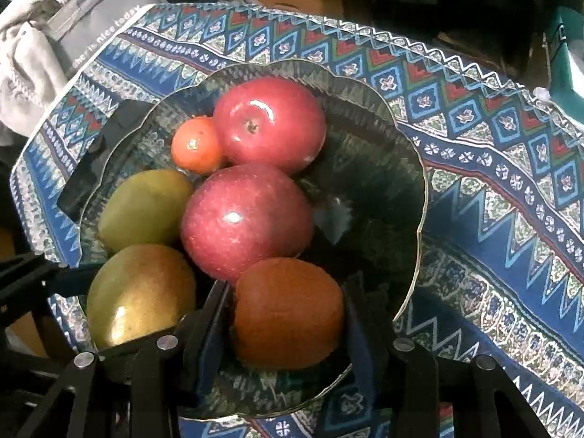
Give me the width of the dull orange fruit seen at column 289, row 316, please. Measure in cm. A rough figure will do.
approximately 4 centimeters
Which is nearer in depth, the red fruit seen at column 268, row 121 or the dull orange fruit seen at column 289, row 316?
the dull orange fruit
